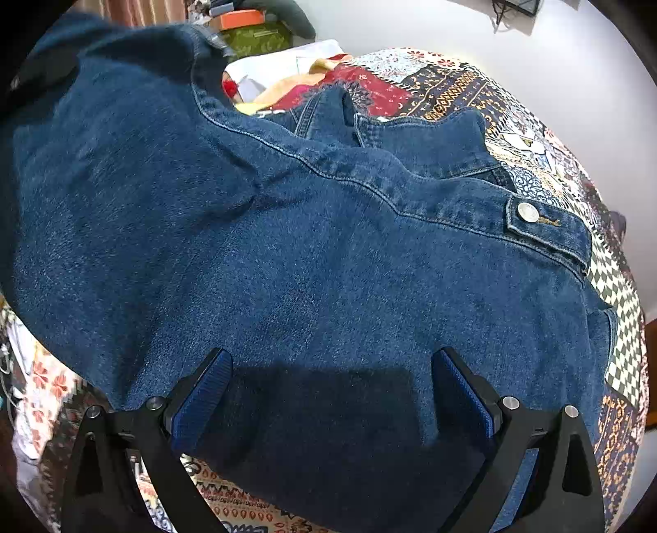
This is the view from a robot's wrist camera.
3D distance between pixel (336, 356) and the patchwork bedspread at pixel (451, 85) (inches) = 19.5
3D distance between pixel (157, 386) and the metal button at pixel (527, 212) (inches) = 9.7
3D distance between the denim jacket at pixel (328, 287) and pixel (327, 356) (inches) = 1.4
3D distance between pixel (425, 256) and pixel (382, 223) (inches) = 1.2
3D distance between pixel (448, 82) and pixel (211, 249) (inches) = 19.5
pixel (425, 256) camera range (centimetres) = 13.5
